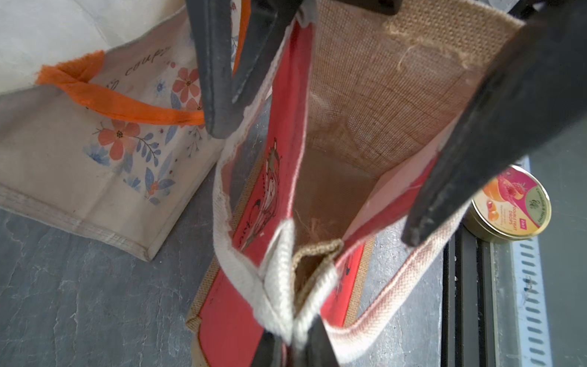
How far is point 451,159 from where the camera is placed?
68mm

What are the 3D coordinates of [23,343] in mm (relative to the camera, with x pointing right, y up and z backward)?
(-306, -169, -284)

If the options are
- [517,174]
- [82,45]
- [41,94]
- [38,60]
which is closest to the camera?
[41,94]

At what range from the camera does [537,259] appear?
1.127ft

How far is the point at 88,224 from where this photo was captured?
22.7 centimetres

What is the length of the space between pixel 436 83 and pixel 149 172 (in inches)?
11.52

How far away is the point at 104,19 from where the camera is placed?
0.846 feet

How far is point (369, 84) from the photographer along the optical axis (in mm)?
186

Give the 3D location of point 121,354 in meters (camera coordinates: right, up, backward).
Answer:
(-0.196, -0.182, -0.285)

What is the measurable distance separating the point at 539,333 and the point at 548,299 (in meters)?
0.045

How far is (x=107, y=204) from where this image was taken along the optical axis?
243 mm

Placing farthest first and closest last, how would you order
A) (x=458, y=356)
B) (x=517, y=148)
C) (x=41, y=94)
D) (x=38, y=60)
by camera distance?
1. (x=458, y=356)
2. (x=38, y=60)
3. (x=41, y=94)
4. (x=517, y=148)

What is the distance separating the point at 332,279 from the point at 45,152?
0.219m

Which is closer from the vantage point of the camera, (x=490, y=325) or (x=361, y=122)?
(x=361, y=122)

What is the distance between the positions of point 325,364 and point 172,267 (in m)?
0.305

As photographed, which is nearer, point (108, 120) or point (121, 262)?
point (108, 120)

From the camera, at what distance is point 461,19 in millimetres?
112

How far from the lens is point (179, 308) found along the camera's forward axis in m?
0.304

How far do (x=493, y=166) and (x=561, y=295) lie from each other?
16.95 inches

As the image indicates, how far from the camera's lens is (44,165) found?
0.180 metres

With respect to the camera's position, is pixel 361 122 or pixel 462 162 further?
pixel 361 122

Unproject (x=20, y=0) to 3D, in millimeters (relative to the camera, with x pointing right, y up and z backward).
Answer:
(-238, 149, -217)

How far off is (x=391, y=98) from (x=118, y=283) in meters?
0.360
